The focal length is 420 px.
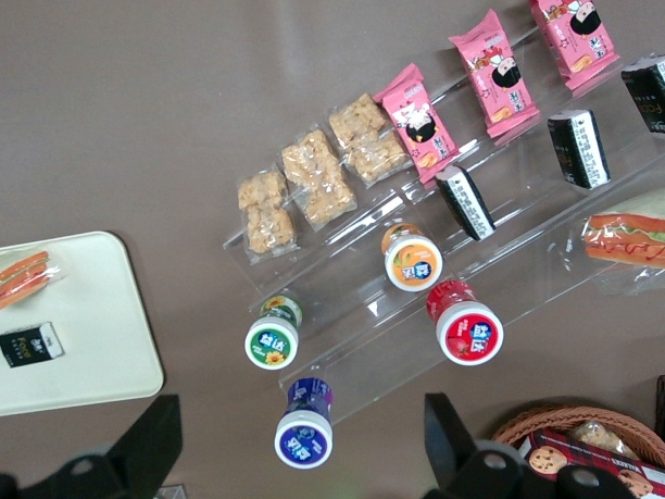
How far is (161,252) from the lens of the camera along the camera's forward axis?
1.963 feet

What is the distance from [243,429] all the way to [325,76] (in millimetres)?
540

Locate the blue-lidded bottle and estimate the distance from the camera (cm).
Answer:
(304,437), 39.0 cm

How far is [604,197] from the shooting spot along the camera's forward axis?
473 millimetres

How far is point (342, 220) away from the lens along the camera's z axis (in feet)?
1.869

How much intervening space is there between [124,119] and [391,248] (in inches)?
15.87

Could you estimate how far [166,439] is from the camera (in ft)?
0.422

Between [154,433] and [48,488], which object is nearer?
[48,488]

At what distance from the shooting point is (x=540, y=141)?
1.751 feet

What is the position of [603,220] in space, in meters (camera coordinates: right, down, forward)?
(0.256, -0.028, 0.392)

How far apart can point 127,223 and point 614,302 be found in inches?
27.40

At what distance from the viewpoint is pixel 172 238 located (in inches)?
23.31

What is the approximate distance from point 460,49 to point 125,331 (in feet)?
1.943

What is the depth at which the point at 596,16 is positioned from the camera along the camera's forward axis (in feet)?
1.461

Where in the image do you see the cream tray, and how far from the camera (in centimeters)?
(90,319), 62.5 centimeters

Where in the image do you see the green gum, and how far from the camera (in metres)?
(273, 341), 0.436 metres

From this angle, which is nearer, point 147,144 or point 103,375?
point 147,144

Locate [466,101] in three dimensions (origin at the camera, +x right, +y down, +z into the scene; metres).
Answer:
(0.169, -0.186, 0.526)

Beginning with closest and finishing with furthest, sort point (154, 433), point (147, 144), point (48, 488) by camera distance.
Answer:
point (48, 488) < point (154, 433) < point (147, 144)

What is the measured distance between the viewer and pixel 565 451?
554mm
